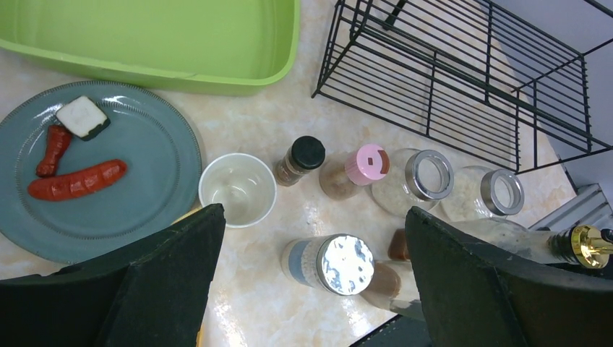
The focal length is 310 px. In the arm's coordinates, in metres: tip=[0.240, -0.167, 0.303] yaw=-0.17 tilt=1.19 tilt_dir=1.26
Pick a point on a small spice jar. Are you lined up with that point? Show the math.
Small spice jar: pixel (303, 159)
Spot straight below the gripper: (241, 249)
Error right in the image ≈ 0.050 m
Error up in the image ≈ 0.096 m
Image right, in the arm's axes = (cos(yaw), sin(yaw)) = (cos(-0.17), sin(-0.17)) = (0.986, -0.169)
Image up, in the arm's axes = (-sin(yaw), cos(yaw)) = (0.169, 0.986)
Move = error right × image right + error up × image up = 0.050 × (0.986, -0.169) + 0.096 × (0.169, 0.986) = (0.066, 0.086) m
Goal = tip + move = (0.240, -0.167) + (0.066, 0.086) = (0.306, -0.081) m
Distance to move = √(0.066² + 0.086²) = 0.108 m
Lined up (within 0.02 m)? 0.108 ≥ 0.02, so no
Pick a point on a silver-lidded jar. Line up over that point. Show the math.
Silver-lidded jar: pixel (326, 262)
Spot straight below the gripper: (241, 249)
Error right in the image ≈ 0.062 m
Error up in the image ≈ -0.019 m
Image right, in the arm's axes = (cos(yaw), sin(yaw)) = (cos(-0.17), sin(-0.17)) = (0.986, -0.169)
Image up, in the arm's axes = (-sin(yaw), cos(yaw)) = (0.169, 0.986)
Move = error right × image right + error up × image up = 0.062 × (0.986, -0.169) + (-0.019) × (0.169, 0.986) = (0.058, -0.029) m
Goal = tip + move = (0.240, -0.167) + (0.058, -0.029) = (0.298, -0.196) m
Distance to move = √(0.058² + (-0.029)²) = 0.065 m
Already lined up (within 0.02 m)? 0.065 ≥ 0.02, so no
